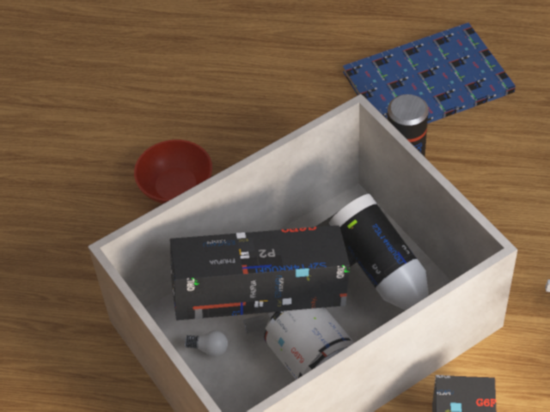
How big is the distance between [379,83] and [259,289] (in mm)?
475

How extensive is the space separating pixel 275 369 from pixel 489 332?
0.891 ft

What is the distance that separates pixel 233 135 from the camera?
176.4cm

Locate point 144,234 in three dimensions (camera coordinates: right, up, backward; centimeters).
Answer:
(-15.7, -3.5, -148.3)

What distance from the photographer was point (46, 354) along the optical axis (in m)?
1.56

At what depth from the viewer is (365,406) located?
1465mm

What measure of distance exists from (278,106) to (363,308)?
0.37m

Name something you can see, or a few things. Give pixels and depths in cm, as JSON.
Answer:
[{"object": "bottle", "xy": [381, 252], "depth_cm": 148.8}, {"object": "bulb", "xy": [208, 342], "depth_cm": 152.3}]

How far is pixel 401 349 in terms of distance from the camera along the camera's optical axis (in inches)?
55.72

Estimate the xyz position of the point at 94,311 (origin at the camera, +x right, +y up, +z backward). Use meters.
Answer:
(-0.234, -0.136, -1.597)

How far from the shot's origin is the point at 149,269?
1539mm

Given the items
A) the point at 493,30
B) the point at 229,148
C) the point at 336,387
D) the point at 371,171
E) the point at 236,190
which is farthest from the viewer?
the point at 493,30

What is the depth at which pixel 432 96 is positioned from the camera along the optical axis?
177.1 cm

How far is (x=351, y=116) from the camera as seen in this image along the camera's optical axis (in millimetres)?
1575

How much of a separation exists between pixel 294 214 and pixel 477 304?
30.9 centimetres

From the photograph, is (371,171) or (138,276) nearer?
(138,276)

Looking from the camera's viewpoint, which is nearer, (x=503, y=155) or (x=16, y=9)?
(x=503, y=155)

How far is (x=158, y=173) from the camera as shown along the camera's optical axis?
1721mm
